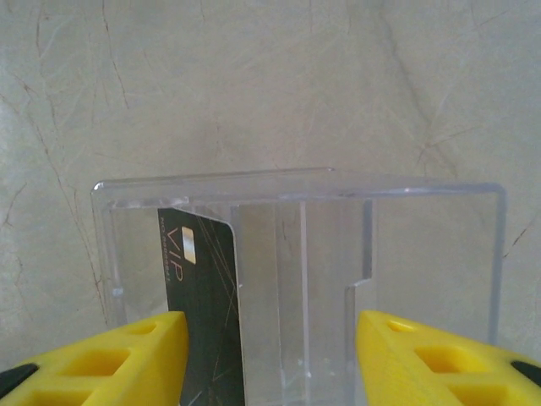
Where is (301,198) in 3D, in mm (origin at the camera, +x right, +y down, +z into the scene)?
(14, -2, 139)

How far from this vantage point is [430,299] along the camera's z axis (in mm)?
157

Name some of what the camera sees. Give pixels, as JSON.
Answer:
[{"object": "clear sleeve", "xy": [423, 245]}]

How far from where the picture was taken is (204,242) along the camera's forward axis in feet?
0.33

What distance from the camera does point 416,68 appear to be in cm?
13.9

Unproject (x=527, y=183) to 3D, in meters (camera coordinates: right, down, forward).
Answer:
(0.124, -0.010, 0.156)

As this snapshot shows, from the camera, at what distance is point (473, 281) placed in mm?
160

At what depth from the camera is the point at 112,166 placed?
12.6 cm

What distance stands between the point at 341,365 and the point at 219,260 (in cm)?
9.7

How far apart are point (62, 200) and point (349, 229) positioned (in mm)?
116

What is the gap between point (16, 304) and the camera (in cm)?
12.8

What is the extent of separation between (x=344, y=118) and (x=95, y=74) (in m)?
0.10

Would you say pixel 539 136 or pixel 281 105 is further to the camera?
pixel 539 136

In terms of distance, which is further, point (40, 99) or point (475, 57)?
point (475, 57)

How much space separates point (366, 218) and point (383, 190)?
0.56 inches

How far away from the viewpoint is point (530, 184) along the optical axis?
15.6cm

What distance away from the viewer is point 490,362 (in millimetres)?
63

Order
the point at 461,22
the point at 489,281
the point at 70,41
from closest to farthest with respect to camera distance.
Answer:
the point at 70,41
the point at 461,22
the point at 489,281
